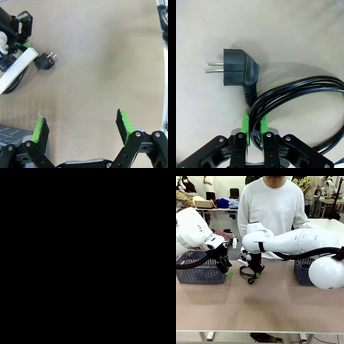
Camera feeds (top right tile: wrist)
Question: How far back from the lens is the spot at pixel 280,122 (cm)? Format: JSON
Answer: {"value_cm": 16.5}

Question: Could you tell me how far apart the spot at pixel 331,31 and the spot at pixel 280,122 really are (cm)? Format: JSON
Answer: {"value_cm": 13.4}

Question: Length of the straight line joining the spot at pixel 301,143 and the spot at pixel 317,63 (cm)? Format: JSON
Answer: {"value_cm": 9.2}

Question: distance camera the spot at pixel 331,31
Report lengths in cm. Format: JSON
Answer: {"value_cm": 12.4}

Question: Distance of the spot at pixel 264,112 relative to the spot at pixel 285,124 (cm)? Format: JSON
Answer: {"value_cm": 4.8}

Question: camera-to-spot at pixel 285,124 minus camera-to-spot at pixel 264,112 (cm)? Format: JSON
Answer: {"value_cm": 2.9}

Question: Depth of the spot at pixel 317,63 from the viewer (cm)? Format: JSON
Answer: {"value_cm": 13.8}

